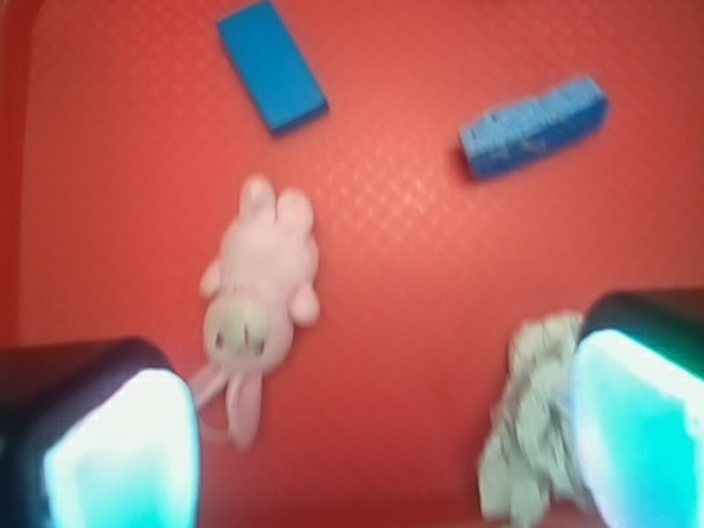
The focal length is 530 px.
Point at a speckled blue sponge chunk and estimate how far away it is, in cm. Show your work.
Location: (535, 126)
Edges: (466, 157), (606, 97)
Size in pixels = √((606 - 466)² + (157 - 97)²) = 152 px
Real size ≈ 7.0 cm
Depth = focal length × real size / size in pixels = 530 × 7.0 / 152 = 24.4 cm
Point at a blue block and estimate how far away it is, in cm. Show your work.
Location: (271, 65)
Edges: (240, 9), (302, 122)
Size in pixels = √((302 - 240)² + (122 - 9)²) = 129 px
Real size ≈ 6.3 cm
Depth = focal length × real size / size in pixels = 530 × 6.3 / 129 = 25.9 cm
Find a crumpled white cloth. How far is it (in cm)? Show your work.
Location: (531, 435)
Edges: (526, 323), (537, 525)
Size in pixels = √((537 - 526)² + (525 - 323)²) = 202 px
Real size ≈ 8.3 cm
Depth = focal length × real size / size in pixels = 530 × 8.3 / 202 = 21.8 cm
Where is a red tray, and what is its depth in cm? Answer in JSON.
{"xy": [99, 116], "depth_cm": 25.0}
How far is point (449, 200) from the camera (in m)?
0.248
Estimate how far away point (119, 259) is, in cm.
23.8
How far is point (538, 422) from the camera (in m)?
0.206
